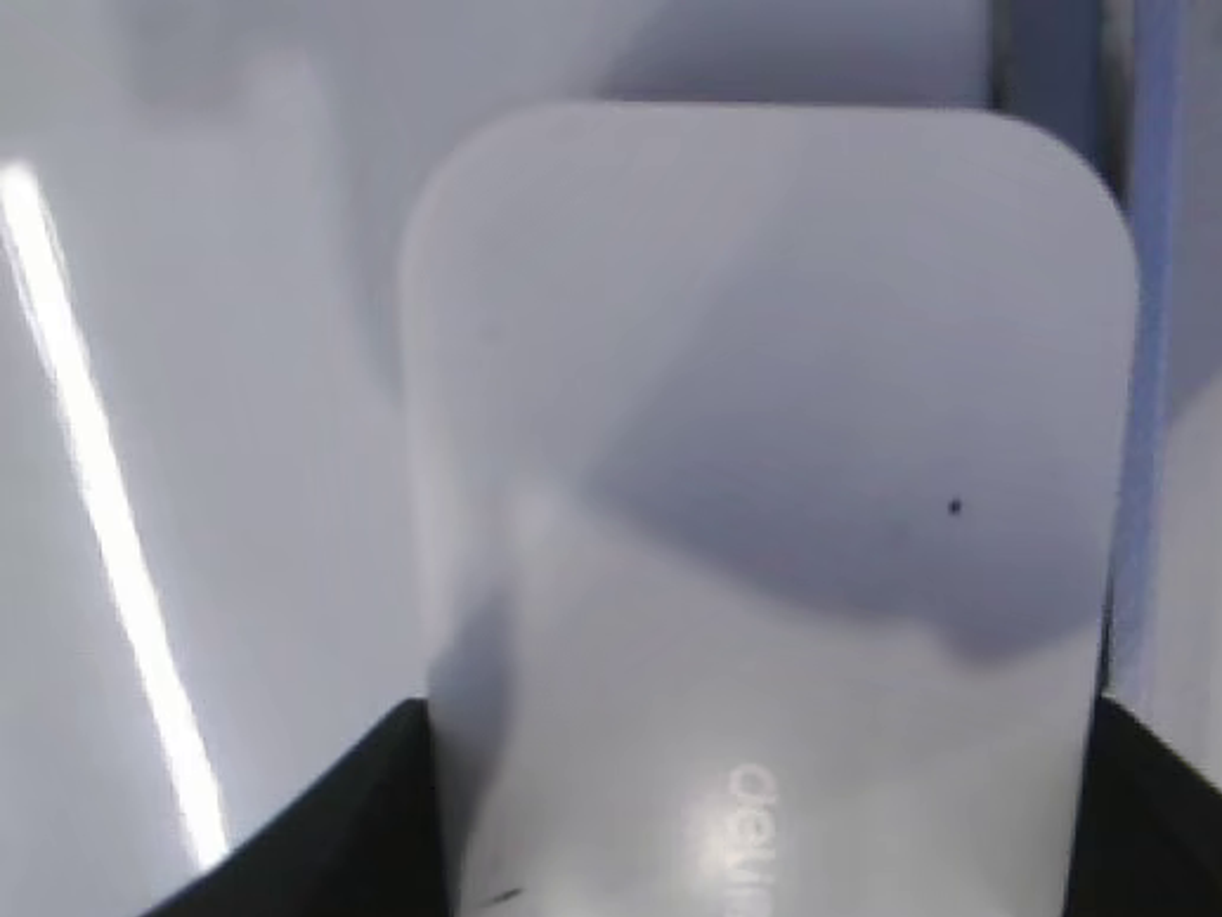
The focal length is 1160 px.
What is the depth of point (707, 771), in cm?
10.8
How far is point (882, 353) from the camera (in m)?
0.10
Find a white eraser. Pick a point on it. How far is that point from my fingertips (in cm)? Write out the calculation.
Where the fingertips would meet: at (750, 766), depth ≈ 12.1 cm
White eraser: at (757, 473), depth ≈ 9.9 cm
Forward = object depth − fingertip depth = 9.9 − 12.1 = -2.2 cm
Right of the fingertips ≈ 0.1 cm
Down from the fingertips ≈ -3.0 cm
Straight-line distance = √(forward² + right² + down²) = √((-2.2)² + 0.1² + (-3.0)²) = 3.7 cm
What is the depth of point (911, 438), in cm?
9.8
